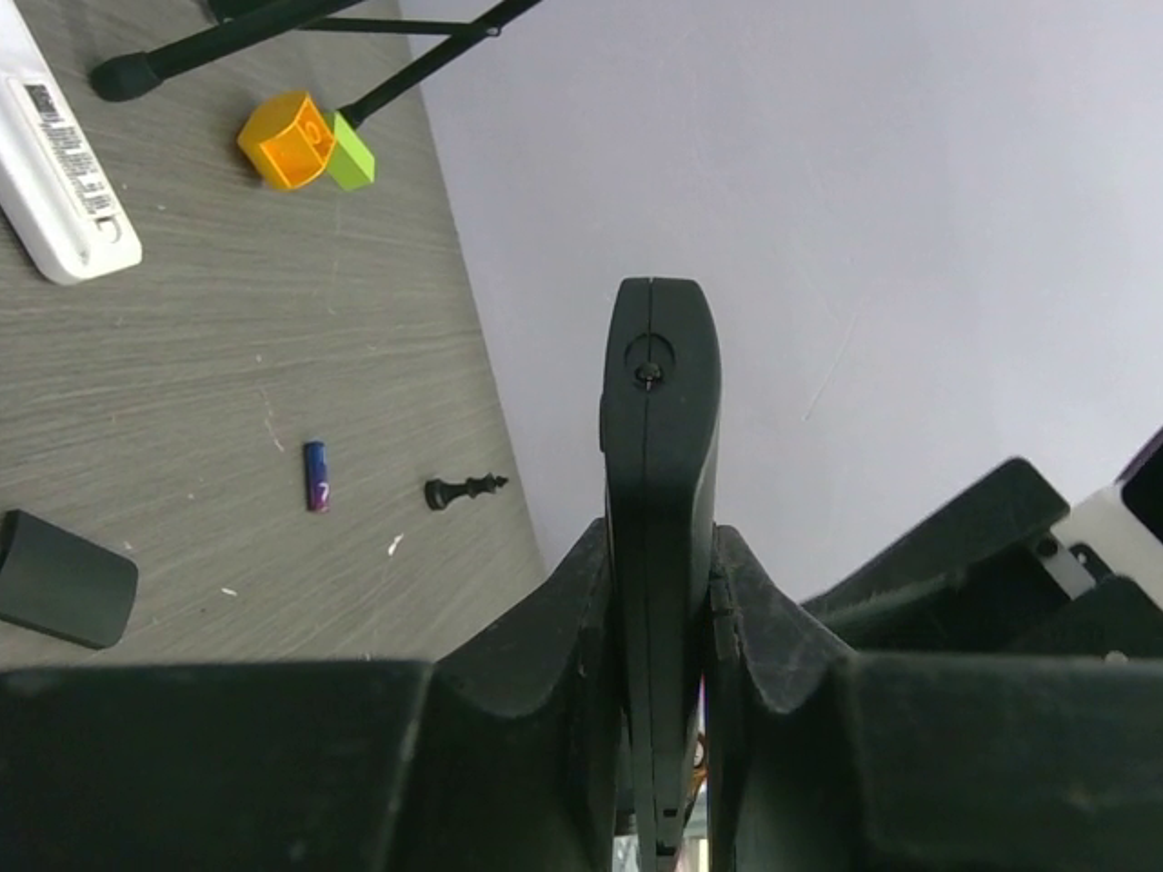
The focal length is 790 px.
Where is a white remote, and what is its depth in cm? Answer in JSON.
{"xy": [19, 137], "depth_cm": 30.2}
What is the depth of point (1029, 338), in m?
0.80
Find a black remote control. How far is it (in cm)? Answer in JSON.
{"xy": [660, 402], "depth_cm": 9.0}
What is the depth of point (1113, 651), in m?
0.21
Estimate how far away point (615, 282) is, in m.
0.82
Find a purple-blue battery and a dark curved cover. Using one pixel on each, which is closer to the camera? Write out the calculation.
Purple-blue battery: at (317, 476), depth ≈ 46.9 cm
Dark curved cover: at (57, 578), depth ≈ 29.3 cm
Compare the depths: 29.3 < 46.9
Closer: dark curved cover
